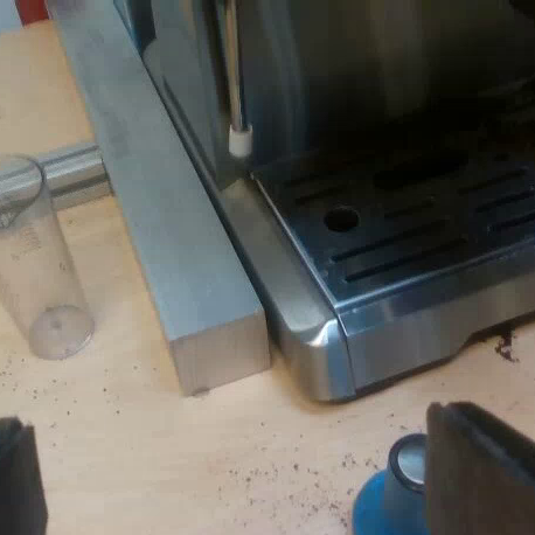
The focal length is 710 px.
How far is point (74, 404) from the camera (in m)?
0.397
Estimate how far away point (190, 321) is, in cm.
35.6
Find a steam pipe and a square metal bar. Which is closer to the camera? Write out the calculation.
Steam pipe: pixel (235, 82), depth ≈ 36.0 cm
Square metal bar: pixel (162, 210), depth ≈ 41.4 cm
Compare the depths: 36.0 < 41.4
Closer to the camera: steam pipe
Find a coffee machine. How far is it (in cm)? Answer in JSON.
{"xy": [349, 70], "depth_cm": 38.6}
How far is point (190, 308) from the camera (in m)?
0.362
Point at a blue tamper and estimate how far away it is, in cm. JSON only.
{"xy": [390, 514], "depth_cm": 29.5}
